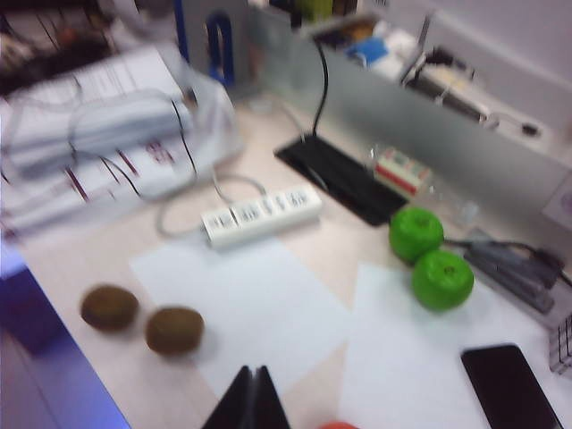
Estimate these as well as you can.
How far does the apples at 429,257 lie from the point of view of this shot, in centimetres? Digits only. 56.2
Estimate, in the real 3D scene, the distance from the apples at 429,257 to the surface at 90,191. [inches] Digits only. 21.5
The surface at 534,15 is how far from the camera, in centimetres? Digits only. 62.3
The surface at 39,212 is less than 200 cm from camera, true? yes
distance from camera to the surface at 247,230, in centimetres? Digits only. 63.6
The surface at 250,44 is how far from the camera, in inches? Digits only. 36.6
